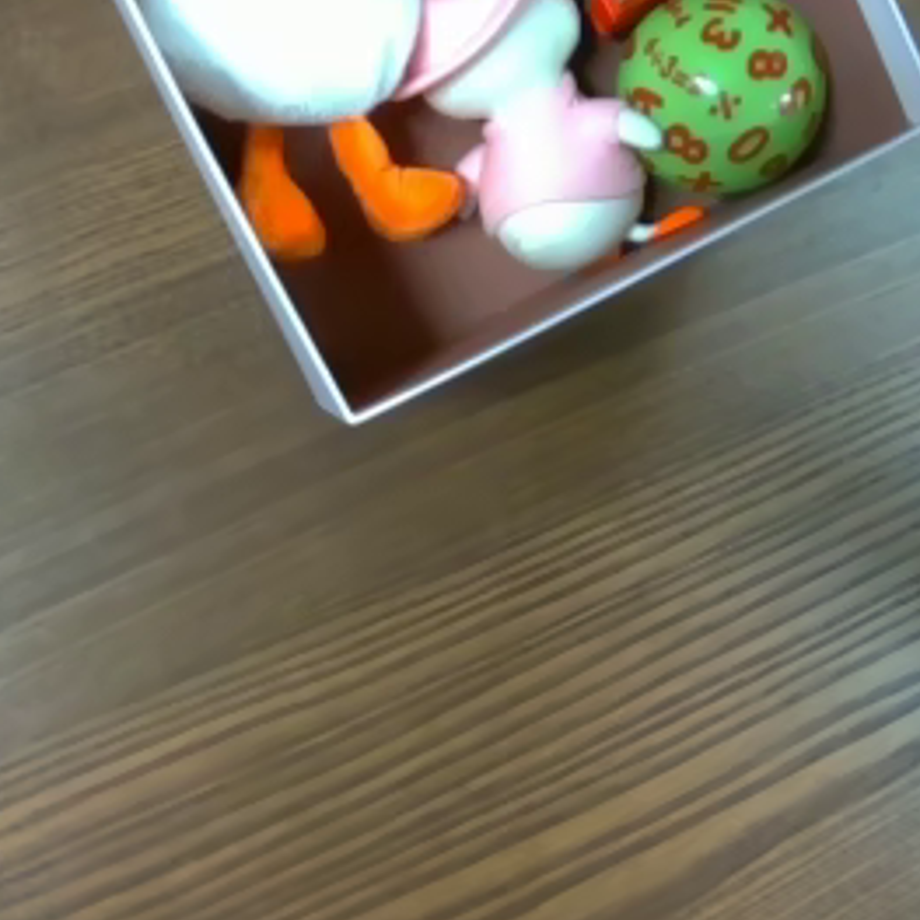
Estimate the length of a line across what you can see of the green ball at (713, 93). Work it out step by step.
Real span ≈ 5.2 cm
Opposite edges: (655, 118), (819, 48)
Span in the image = √((819 − 655)² + (118 − 48)²) = 178 px
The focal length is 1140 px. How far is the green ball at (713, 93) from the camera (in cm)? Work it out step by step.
Distance from the camera = focal length × real span / span in the image = 1140 × 5.2 / 178 = 33.3 cm
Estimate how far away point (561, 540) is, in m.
0.384
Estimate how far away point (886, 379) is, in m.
0.413
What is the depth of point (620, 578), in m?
0.389
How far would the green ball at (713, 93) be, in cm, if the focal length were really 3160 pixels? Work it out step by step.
Distance from the camera = focal length × real span / span in the image = 3160 × 5.2 / 178 = 92.3 cm
